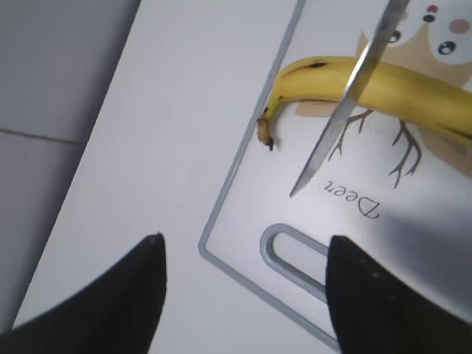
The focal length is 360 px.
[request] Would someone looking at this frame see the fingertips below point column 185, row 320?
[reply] No.
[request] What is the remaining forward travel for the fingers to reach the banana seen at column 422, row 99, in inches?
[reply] Approx. 5.6 in.
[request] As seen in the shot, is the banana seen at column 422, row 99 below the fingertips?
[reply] No.
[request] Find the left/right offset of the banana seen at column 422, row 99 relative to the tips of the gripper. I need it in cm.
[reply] I'd say 12.0 cm right.
